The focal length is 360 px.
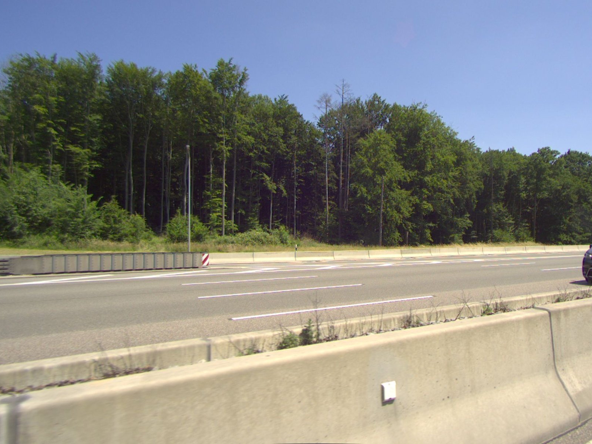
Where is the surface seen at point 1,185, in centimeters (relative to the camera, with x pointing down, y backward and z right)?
(-385, -4188, -3190)

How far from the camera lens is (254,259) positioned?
29138 mm

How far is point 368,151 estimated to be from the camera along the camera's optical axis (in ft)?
186

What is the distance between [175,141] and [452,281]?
204 feet

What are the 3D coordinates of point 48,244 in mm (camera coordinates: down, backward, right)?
(2126, -37858, -24492)

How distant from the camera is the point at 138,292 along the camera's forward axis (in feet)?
37.9

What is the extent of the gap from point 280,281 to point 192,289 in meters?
3.31

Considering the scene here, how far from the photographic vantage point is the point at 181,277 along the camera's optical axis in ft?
51.6

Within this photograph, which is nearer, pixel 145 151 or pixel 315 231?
pixel 145 151

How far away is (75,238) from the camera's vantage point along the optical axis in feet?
127

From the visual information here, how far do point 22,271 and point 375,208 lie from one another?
43.9 metres

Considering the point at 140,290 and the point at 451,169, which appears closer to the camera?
the point at 140,290

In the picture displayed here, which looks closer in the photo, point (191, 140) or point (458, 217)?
point (191, 140)

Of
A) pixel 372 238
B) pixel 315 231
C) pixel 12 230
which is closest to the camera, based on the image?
pixel 12 230

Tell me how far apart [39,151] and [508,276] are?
226 feet

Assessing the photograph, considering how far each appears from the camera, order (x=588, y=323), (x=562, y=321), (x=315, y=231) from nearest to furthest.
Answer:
(x=562, y=321), (x=588, y=323), (x=315, y=231)

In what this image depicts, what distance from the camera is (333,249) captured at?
3200 centimetres

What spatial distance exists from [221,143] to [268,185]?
17.6 meters

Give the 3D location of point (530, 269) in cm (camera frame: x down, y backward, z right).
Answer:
(224, -1730, 1162)

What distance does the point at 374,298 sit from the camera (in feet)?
32.1

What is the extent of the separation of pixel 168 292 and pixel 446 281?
948cm

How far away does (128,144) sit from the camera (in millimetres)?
66342

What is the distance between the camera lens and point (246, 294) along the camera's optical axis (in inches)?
425
